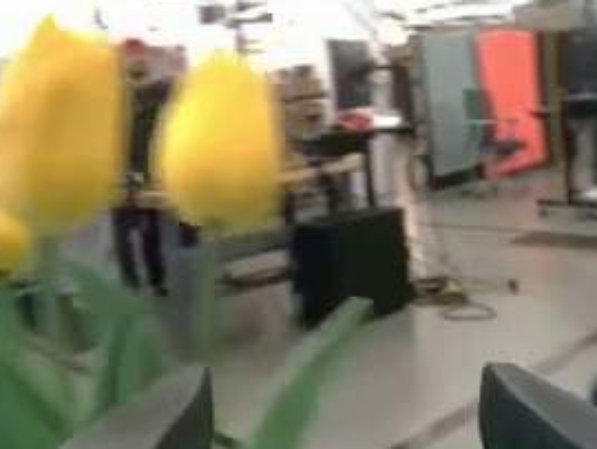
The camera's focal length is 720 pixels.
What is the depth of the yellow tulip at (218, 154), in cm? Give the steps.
Actual size ≈ 4.6 cm
Edge pixels: (213, 227), (227, 55)
Apparent size = √((227 - 213)² + (227 - 55)²) = 173 px
Depth = focal length · actual size / apparent size = 720 · 4.6 / 173 = 19.1 cm
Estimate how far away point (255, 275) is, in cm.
422.6
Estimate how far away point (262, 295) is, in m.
4.54
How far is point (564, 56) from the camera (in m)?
5.56
